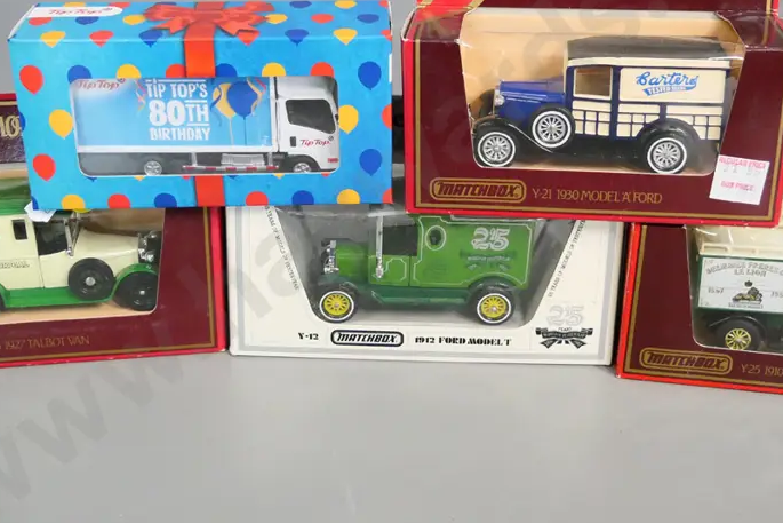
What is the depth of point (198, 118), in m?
0.451
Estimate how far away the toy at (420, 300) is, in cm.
50.2
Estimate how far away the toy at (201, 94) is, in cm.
47.5
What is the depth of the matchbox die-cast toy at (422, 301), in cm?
50.2
